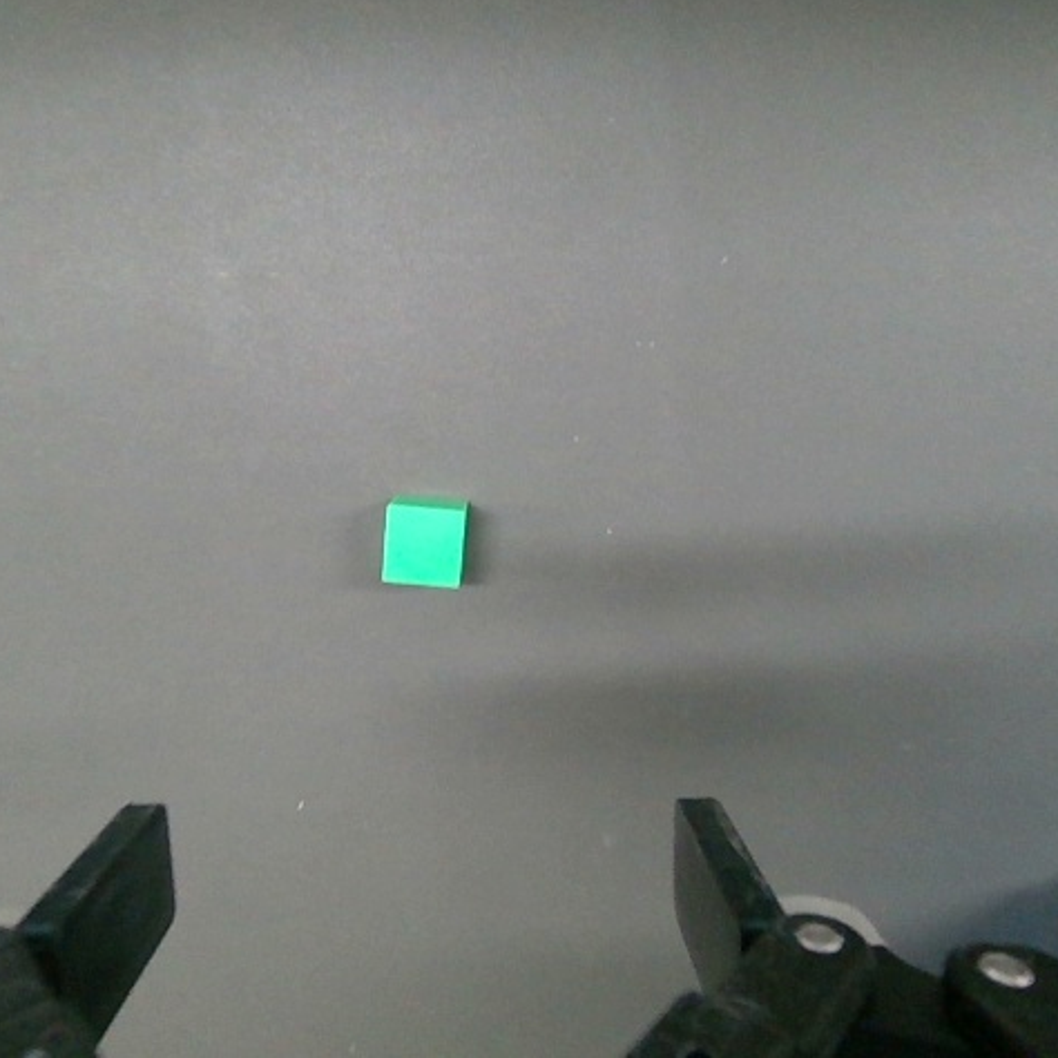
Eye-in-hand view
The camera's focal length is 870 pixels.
Q1. Check whether the width of the green cube at <425, 543> is under 20 mm. Answer yes or no.
A1. No

Q2. I'd like the distance from the camera to the green cube at <425, 543>. Give it in mm.
A2. About 392 mm

